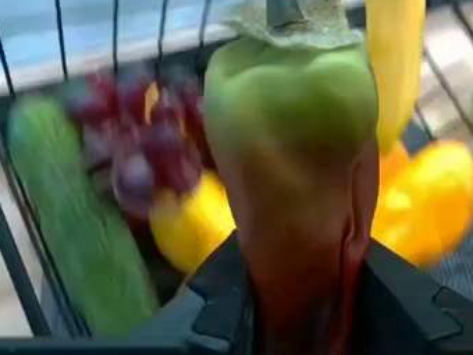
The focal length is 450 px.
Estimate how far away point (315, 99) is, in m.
0.066
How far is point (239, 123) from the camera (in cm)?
6.8
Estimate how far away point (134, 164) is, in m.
0.205
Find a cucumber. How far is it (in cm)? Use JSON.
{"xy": [93, 251], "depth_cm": 21.3}
